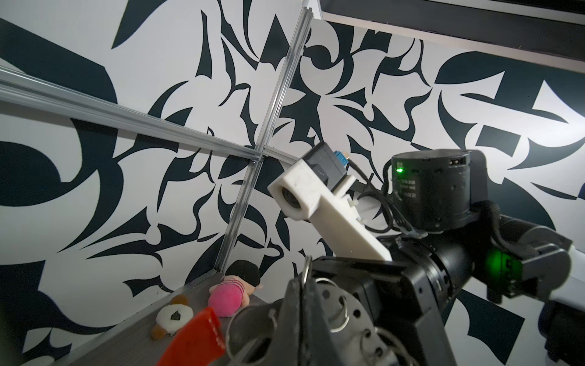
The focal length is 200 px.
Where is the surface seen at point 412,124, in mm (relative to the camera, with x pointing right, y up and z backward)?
(360, 151, -654)

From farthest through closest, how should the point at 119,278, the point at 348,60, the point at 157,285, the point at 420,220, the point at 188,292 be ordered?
the point at 348,60 > the point at 188,292 > the point at 157,285 > the point at 119,278 > the point at 420,220

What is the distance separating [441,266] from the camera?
0.499ft

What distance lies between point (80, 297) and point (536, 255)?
0.638 metres

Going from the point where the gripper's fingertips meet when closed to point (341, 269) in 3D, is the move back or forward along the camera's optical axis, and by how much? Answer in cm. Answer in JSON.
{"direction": "forward", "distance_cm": 4.3}

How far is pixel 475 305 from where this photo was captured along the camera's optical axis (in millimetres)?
588

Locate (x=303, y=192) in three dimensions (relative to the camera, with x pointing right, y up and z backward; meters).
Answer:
(0.002, -0.010, -0.131)

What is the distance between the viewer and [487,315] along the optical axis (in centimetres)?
58.0

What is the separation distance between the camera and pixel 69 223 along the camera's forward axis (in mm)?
325

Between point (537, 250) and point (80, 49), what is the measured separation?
0.526 meters

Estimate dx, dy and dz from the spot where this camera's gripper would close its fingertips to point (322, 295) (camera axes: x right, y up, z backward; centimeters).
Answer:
(1.4, -1.2, -2.1)

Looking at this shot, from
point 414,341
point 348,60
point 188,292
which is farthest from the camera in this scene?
point 348,60

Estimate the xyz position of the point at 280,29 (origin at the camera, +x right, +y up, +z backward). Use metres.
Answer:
(-0.062, 0.437, -0.654)

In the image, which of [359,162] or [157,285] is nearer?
[157,285]

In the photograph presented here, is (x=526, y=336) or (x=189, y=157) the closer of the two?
(x=189, y=157)

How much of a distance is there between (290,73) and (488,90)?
62.4cm

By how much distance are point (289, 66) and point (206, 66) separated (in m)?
0.377

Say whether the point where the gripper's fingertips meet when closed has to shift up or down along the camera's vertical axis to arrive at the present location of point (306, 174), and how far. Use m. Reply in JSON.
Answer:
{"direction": "up", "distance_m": 0.051}

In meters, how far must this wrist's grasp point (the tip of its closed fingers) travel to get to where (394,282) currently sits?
0.057

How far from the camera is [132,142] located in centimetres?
36.9

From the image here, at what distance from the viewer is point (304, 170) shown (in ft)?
0.432

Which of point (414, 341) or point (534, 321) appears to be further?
point (534, 321)

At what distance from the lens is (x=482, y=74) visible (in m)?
0.611

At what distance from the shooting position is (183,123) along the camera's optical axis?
449 mm

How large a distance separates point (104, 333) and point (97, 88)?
468 millimetres

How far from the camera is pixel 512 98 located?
1.929ft

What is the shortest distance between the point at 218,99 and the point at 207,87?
0.152ft
